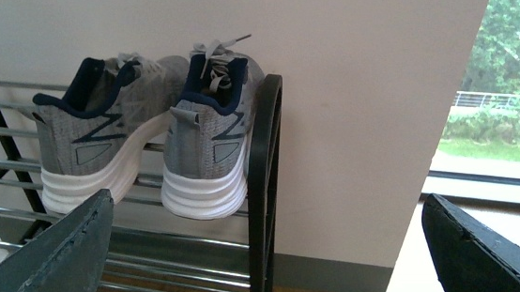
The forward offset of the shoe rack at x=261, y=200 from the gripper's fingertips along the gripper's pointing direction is 21.0 centimeters.
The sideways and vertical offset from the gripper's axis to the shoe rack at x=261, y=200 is 1.5 centimeters right and 19.0 centimeters down.
